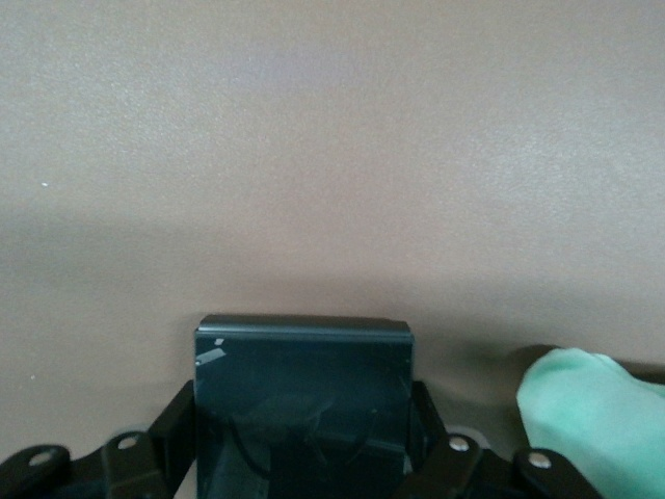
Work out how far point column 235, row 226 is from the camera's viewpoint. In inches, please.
5.6

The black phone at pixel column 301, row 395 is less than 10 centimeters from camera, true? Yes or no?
No.

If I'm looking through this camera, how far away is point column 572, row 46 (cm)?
14.3

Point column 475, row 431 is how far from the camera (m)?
0.152

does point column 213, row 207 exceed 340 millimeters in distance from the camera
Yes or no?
No.

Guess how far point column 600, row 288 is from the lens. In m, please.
0.153

